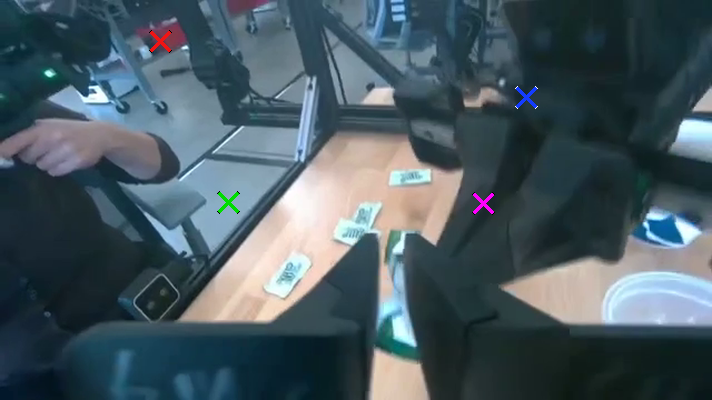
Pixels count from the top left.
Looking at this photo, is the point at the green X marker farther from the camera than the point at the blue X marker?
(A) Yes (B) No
A
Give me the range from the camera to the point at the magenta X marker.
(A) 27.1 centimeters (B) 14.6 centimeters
B
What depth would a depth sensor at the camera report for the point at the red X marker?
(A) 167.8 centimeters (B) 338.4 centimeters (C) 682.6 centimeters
B
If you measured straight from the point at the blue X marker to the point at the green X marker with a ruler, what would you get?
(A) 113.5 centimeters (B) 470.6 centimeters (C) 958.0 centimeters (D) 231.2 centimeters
D
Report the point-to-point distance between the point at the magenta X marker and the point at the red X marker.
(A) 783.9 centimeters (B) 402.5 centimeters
B
